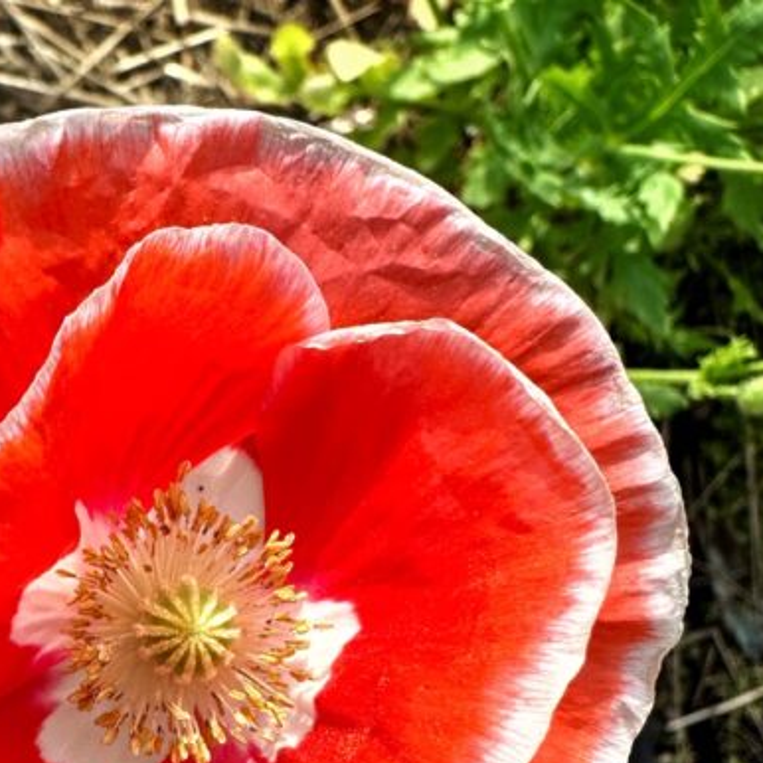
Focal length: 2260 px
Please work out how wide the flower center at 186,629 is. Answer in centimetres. about 2.3 centimetres
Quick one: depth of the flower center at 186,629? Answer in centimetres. about 20.7 centimetres
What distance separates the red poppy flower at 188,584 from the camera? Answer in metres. about 0.209 metres
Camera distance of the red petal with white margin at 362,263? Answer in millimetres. about 198 millimetres
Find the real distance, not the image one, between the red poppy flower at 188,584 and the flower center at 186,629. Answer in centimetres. about 0.5 centimetres
